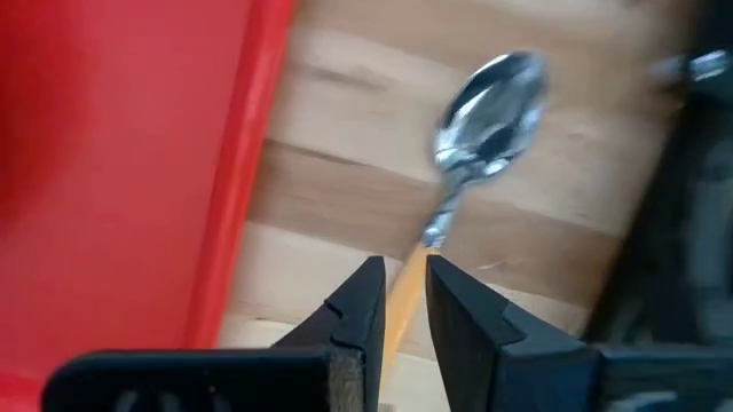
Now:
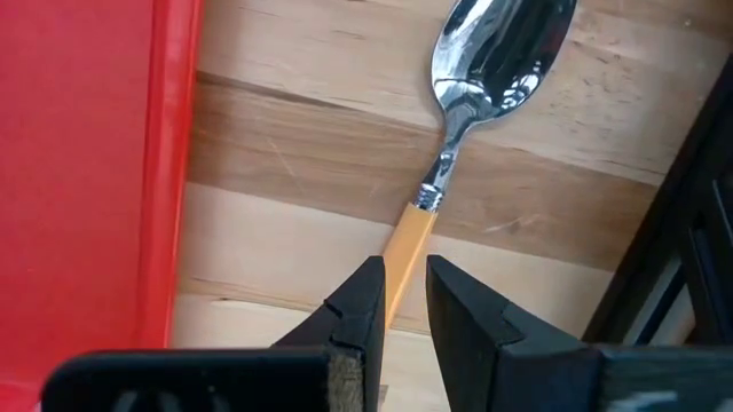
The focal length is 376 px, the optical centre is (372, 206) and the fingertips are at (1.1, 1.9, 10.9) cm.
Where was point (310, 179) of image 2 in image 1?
[339, 221]
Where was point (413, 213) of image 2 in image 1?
[420, 250]
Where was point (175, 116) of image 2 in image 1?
[246, 159]
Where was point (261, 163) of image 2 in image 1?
[302, 207]
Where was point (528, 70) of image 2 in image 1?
[514, 142]
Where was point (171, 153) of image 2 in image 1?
[239, 187]
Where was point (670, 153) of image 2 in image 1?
[627, 211]
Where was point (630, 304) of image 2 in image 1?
[603, 337]
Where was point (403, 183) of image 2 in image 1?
[412, 227]
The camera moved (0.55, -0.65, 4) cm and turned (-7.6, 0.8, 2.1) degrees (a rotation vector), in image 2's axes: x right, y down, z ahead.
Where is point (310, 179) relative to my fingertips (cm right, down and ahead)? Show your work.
In image 1: (339, 221)
Lens distortion: small
With the camera's turn undone = (339, 221) rotated by (7.6, -0.8, -2.1) degrees = (333, 172)
Shift in x = 333 - 310 = 23 px
Pixels from centre = 333 - 372 = -39 px
Depth = (focal length * move right - pixels from centre * move ahead) / shift = (376 * 0.55 - (-39) * 4) / 23 = (206.8 - (-156)) / 23 = 362.8 / 23 = 15.8 cm
Right of the camera = (x - centre x) * depth / focal length = (310 - 372) * 15.8 / 376 = -2.6 cm
Down from the camera = (y - centre y) * depth / focal length = (179 - 206) * 15.8 / 376 = -1.1 cm
Offset = (right, down, depth) - fingertips = (-2.6, -1.1, 15.8) - (1.1, 1.9, 10.9) = (-3.7, -3.0, 4.9) cm
Between the fingers? no
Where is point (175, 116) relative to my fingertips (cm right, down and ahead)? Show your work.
In image 1: (246, 159)
Lens distortion: small
With the camera's turn undone = (246, 159) rotated by (7.6, -0.8, -2.1) degrees = (234, 112)
Shift in x = 234 - 175 = 59 px
Pixels from centre = 234 - 372 = -138 px
Depth = (focal length * move right - pixels from centre * move ahead) / shift = (376 * 0.55 - (-138) * 4) / 59 = (206.8 - (-552)) / 59 = 758.8 / 59 = 12.9 cm
Right of the camera = (x - centre x) * depth / focal length = (175 - 372) * 12.9 / 376 = -6.8 cm
Down from the camera = (y - centre y) * depth / focal length = (116 - 206) * 12.9 / 376 = -3.1 cm
Offset = (right, down, depth) - fingertips = (-6.8, -3.1, 12.9) - (1.1, 1.9, 10.9) = (-7.9, -5.0, 2.0) cm
Between the fingers? no
